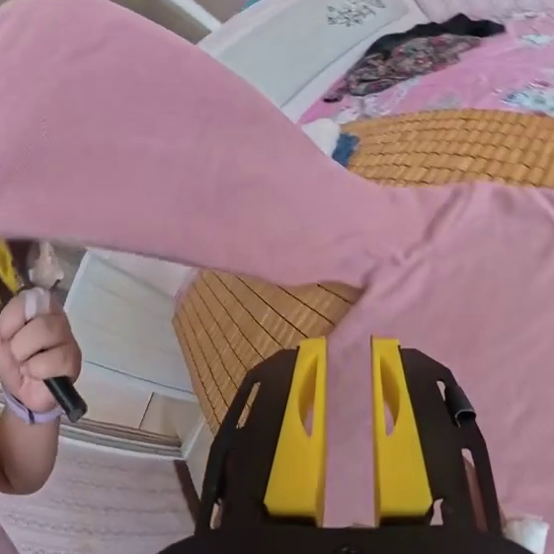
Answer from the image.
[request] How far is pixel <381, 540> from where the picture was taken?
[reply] 1.3 inches
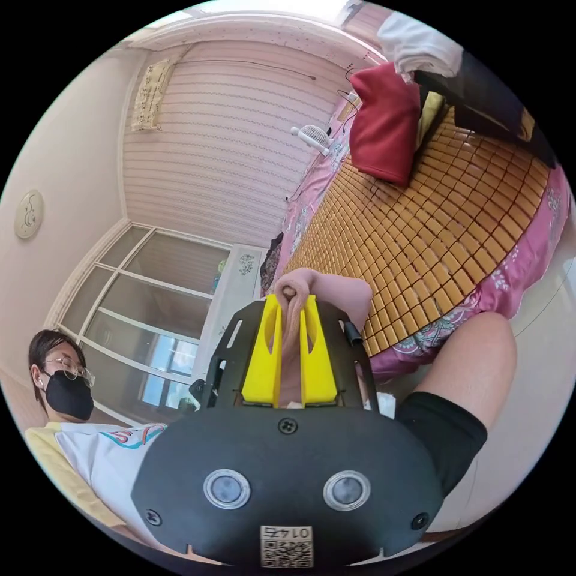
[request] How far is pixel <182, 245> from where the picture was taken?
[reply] 82.5 inches
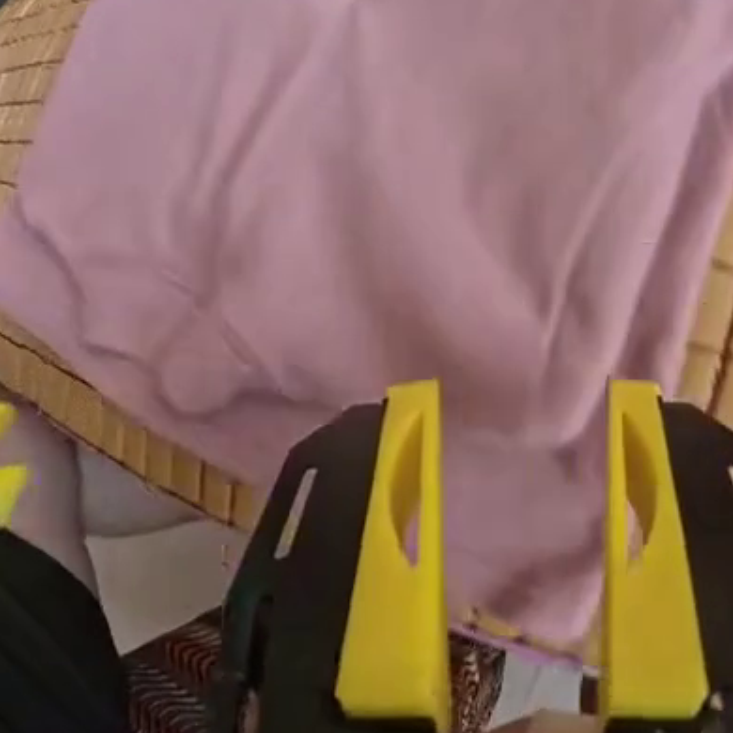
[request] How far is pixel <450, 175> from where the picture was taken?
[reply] 8.5 inches
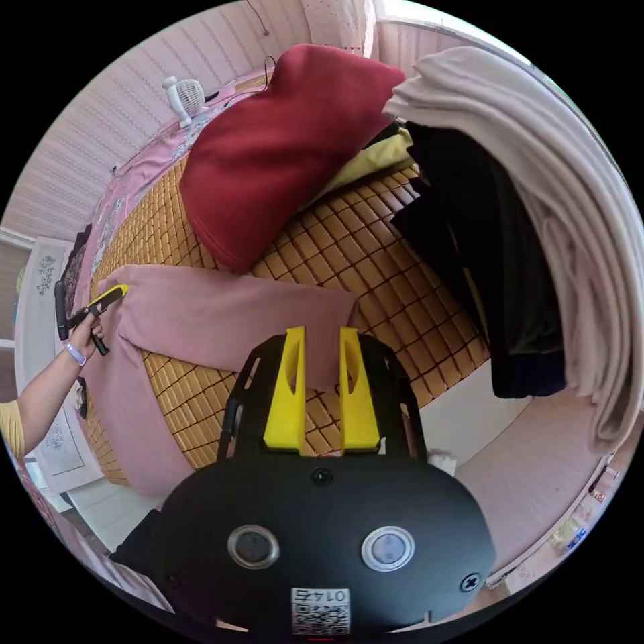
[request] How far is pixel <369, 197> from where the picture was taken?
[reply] 8.4 inches
